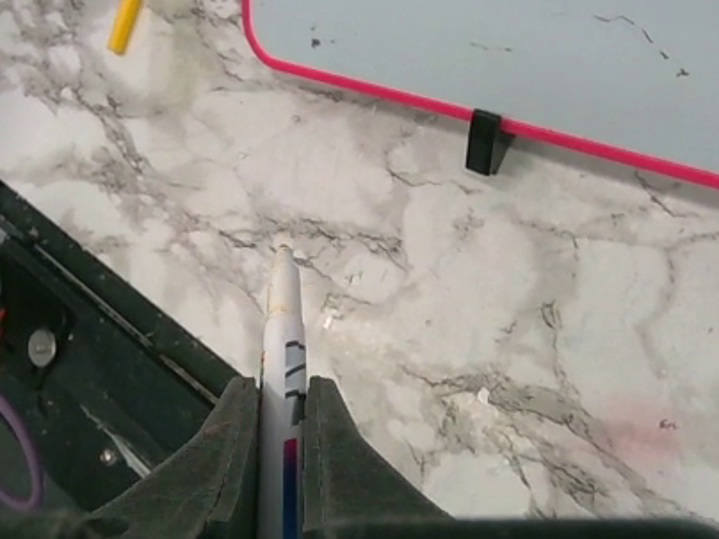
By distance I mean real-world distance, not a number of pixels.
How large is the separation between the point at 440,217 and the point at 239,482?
0.952 ft

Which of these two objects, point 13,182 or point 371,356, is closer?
point 371,356

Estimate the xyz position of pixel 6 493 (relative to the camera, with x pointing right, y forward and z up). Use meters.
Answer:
(-0.271, 0.510, -0.172)

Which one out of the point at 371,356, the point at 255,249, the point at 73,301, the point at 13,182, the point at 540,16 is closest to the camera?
the point at 540,16

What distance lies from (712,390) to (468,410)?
109 mm

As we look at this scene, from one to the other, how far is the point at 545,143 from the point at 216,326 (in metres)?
0.221

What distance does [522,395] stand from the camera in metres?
0.339

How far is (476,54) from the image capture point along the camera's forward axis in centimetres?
32.1

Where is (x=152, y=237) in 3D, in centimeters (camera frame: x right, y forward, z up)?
(-14.0, 46.5, 2.2)

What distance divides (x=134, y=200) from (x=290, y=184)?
5.16 inches

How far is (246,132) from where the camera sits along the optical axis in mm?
434

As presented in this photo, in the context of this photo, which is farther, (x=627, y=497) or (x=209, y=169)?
(x=209, y=169)

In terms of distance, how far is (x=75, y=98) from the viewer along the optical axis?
517 millimetres

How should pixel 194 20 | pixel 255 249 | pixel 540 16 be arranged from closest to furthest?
pixel 540 16 < pixel 255 249 < pixel 194 20

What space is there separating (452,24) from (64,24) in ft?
1.143

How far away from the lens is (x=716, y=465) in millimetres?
297

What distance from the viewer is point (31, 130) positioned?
539 mm

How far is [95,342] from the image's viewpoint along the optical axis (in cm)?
48.5

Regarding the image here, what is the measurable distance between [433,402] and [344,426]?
25.5cm

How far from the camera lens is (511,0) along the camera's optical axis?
0.993 ft

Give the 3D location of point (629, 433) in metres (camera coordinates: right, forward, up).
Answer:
(0.120, 0.315, -0.073)

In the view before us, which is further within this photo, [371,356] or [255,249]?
[255,249]

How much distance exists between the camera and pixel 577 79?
299 mm
